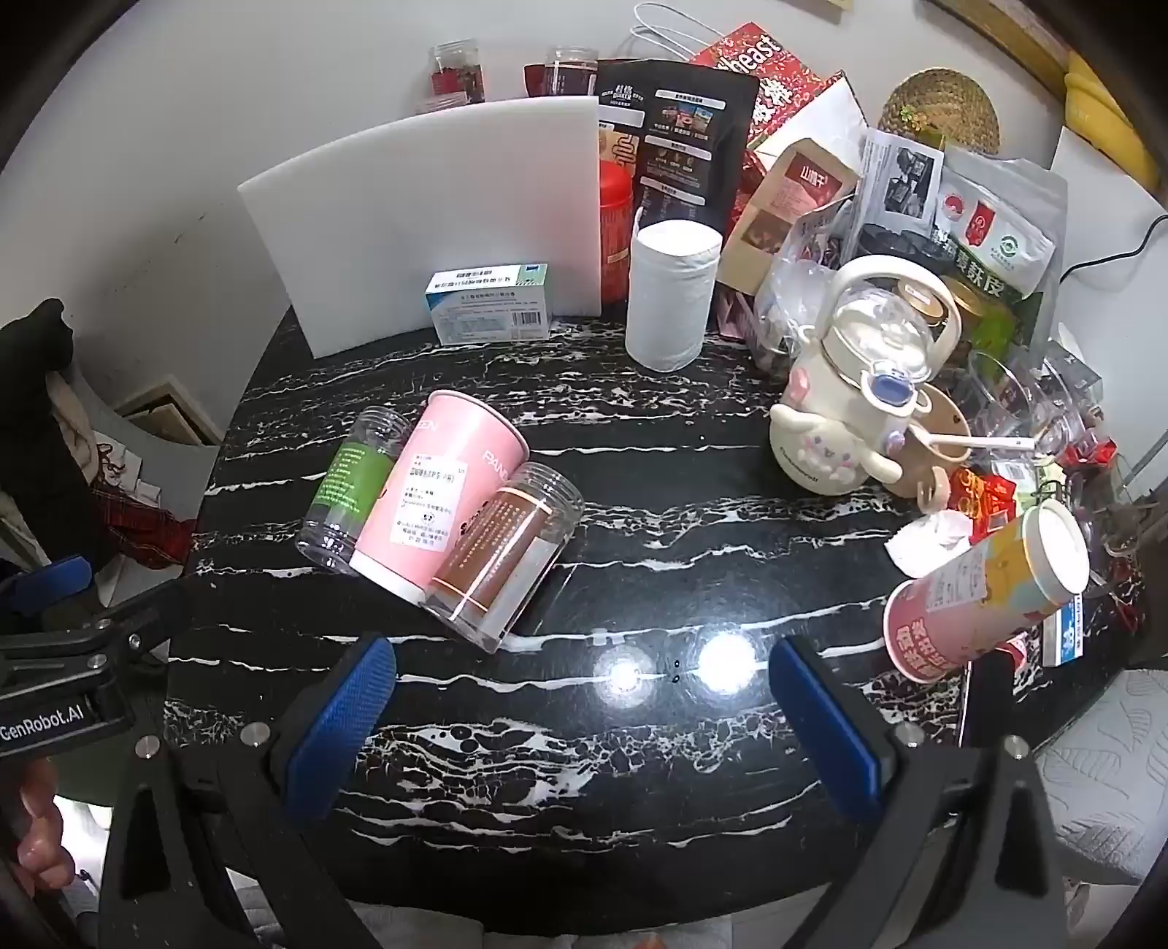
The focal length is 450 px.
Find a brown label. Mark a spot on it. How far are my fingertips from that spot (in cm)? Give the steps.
Where the fingertips would meet: at (584, 627), depth ≈ 12.9 cm
Brown label: at (512, 518), depth ≈ 27.9 cm
Forward = object depth - fingertip depth = 27.9 - 12.9 = 15.0 cm
Right of the fingertips ≈ -4.4 cm
Down from the fingertips ≈ -2.7 cm
Distance = sqrt(forward^2 + right^2 + down^2) = sqrt(15.0^2 + (-4.4)^2 + (-2.7)^2) = 15.9 cm
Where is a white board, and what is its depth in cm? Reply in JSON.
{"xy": [358, 219], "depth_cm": 33.2}
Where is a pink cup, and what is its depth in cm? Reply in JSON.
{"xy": [464, 450], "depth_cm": 29.1}
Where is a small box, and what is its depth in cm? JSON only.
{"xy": [484, 304], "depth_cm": 40.7}
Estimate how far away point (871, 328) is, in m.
0.226
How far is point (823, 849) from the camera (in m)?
0.208
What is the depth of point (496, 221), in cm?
35.9
